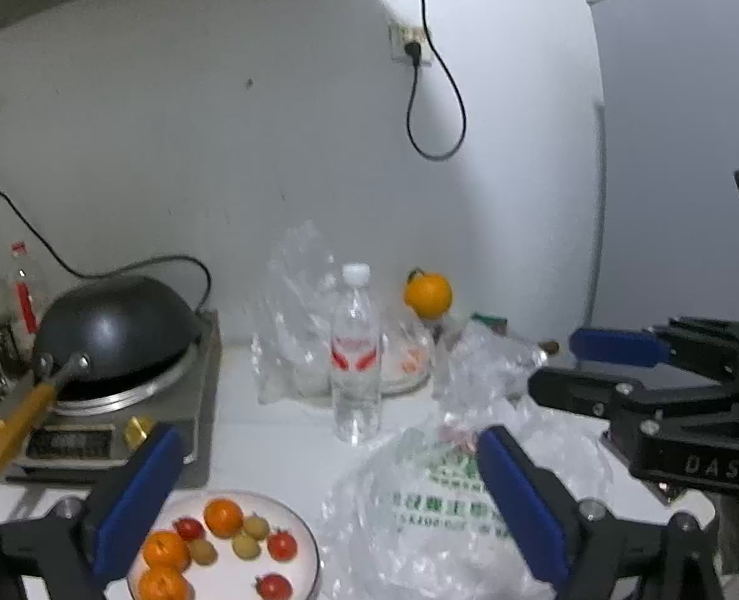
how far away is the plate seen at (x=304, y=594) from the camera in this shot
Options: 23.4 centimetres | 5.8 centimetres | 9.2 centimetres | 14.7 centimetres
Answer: 23.4 centimetres
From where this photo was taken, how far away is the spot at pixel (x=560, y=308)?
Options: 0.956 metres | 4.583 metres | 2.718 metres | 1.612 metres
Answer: 0.956 metres
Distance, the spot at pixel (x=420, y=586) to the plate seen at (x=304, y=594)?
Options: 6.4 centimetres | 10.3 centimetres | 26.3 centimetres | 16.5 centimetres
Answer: 10.3 centimetres
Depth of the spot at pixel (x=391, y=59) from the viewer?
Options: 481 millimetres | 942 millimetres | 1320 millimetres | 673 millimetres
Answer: 673 millimetres
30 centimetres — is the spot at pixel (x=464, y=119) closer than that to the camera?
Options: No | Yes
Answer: No
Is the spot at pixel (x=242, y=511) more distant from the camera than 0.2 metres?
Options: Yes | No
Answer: Yes
